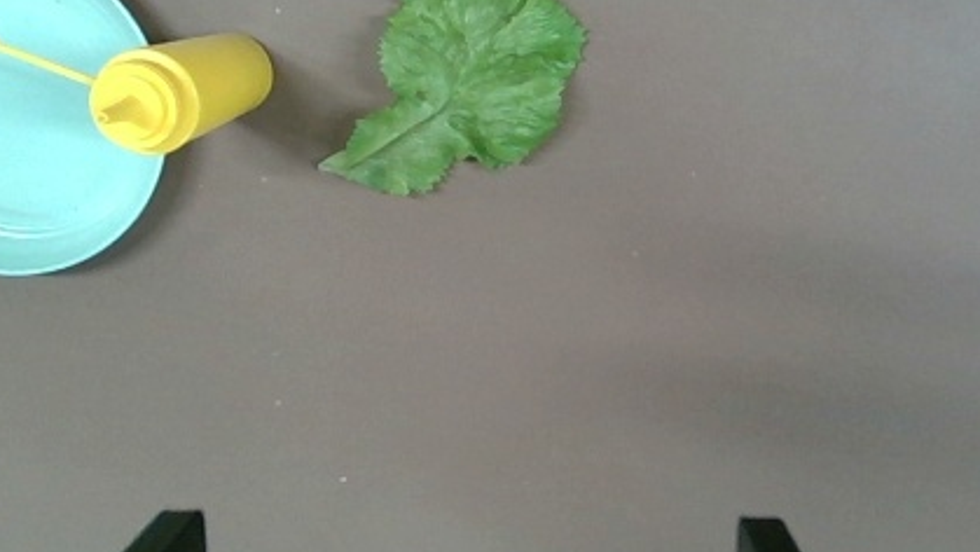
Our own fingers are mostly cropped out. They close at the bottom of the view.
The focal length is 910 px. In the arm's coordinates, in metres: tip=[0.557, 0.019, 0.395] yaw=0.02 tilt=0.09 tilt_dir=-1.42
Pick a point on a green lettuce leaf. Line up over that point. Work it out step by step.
Green lettuce leaf: pixel (478, 52)
Where the gripper would land: (506, 172)
Error right in the picture ≈ -0.015 m
Error up in the picture ≈ 0.072 m
Picture right, in the arm's axes = (cos(yaw), sin(yaw)) = (cos(0.02), sin(0.02)) = (1.000, 0.020)
Picture up, in the arm's axes = (-sin(yaw), cos(yaw)) = (-0.020, 1.000)
Move = error right × picture right + error up × picture up = -0.015 × (1.000, 0.020) + 0.072 × (-0.020, 1.000) = (-0.016, 0.072) m
New position = tip + move = (0.557, 0.019) + (-0.016, 0.072) = (0.541, 0.091) m
Distance to move = √((-0.016)² + 0.072²) = 0.074 m
Already lined up (within 0.02 m)? 0.074 ≥ 0.02, so no
